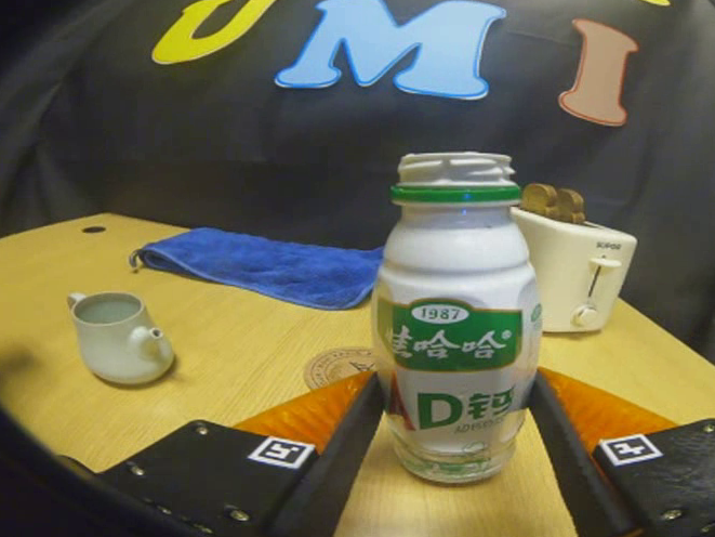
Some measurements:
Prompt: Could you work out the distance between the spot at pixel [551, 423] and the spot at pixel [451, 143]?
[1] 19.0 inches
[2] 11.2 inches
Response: [1] 19.0 inches

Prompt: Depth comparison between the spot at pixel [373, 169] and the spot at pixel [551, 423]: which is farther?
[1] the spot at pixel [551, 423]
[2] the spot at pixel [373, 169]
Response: [2] the spot at pixel [373, 169]

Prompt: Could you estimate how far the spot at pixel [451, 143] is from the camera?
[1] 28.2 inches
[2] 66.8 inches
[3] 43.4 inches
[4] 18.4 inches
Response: [4] 18.4 inches

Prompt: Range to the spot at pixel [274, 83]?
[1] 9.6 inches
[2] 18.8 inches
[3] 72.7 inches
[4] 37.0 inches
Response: [2] 18.8 inches

